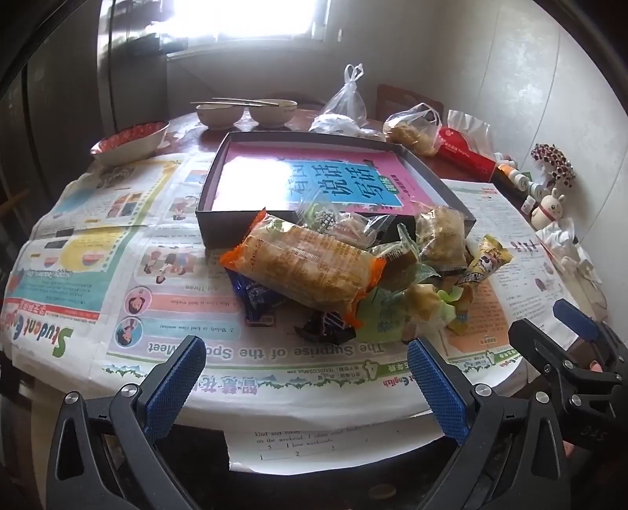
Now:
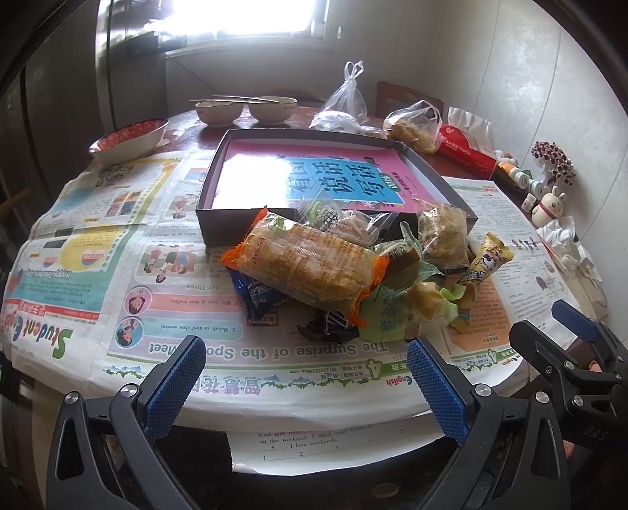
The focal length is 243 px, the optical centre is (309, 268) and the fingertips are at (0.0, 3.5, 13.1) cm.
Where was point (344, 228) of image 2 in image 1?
[341, 230]
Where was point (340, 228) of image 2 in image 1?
[337, 230]
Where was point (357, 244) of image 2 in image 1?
[354, 246]
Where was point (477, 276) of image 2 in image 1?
[475, 278]
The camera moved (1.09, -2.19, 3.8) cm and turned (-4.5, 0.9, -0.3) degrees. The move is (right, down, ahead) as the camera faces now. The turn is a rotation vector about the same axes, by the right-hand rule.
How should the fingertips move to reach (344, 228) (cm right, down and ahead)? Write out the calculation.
Match in image 1: (341, 230)
Lens distortion: small
With the camera's turn undone = (341, 230) rotated by (4.5, -0.9, 0.3) degrees = (338, 210)
Shift in y = 210 − 228 = -18 px
Pixels from centre = 210 − 268 = -58 px
Depth = (focal length × move down − pixels from centre × move ahead) ÷ shift = (243 × (-2.19) − (-58) × 3.8) ÷ (-18) = (-532.17 − (-220.4)) ÷ (-18) = -311.77 ÷ (-18) = 17.3 cm
Right of the camera = (x − centre x) × depth ÷ focal length = (344 − 309) × 17.3 ÷ 243 = 2.5 cm
Down from the camera = (y − centre y) × depth ÷ focal length = (228 − 268) × 17.3 ÷ 243 = -2.8 cm
Offset = (right, down, depth) − fingertips = (2.5, -2.8, 17.3) − (0.0, 3.5, 13.1) = (2.5, -6.3, 4.2) cm
Between the fingers? no
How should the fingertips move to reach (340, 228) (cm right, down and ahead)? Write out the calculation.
Match in image 1: (337, 230)
Lens distortion: small
With the camera's turn undone = (337, 230) rotated by (4.5, -0.9, 0.3) degrees = (334, 210)
Shift in y = 210 − 228 = -18 px
Pixels from centre = 210 − 268 = -58 px
Depth = (focal length × move down − pixels from centre × move ahead) ÷ shift = (243 × (-2.19) − (-58) × 3.8) ÷ (-18) = (-532.17 − (-220.4)) ÷ (-18) = -311.77 ÷ (-18) = 17.3 cm
Right of the camera = (x − centre x) × depth ÷ focal length = (340 − 309) × 17.3 ÷ 243 = 2.2 cm
Down from the camera = (y − centre y) × depth ÷ focal length = (228 − 268) × 17.3 ÷ 243 = -2.8 cm
Offset = (right, down, depth) − fingertips = (2.2, -2.8, 17.3) − (0.0, 3.5, 13.1) = (2.2, -6.3, 4.2) cm
Between the fingers? no
